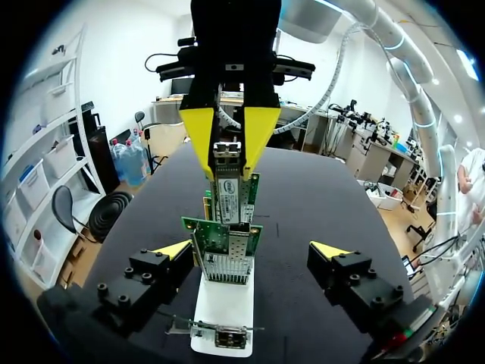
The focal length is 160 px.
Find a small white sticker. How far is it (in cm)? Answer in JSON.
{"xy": [228, 185], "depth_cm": 10.6}
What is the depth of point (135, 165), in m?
1.37
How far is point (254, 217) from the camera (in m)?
0.33
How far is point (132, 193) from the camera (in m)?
1.35
